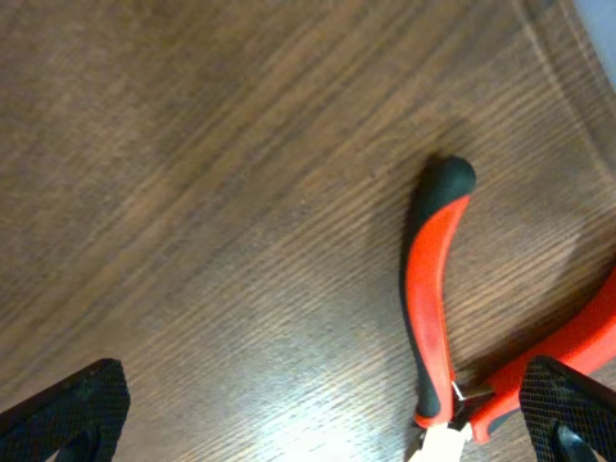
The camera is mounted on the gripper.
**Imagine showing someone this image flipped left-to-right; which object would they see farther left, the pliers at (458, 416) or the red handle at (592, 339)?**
The red handle.

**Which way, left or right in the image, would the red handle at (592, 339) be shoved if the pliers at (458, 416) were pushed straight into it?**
Right.

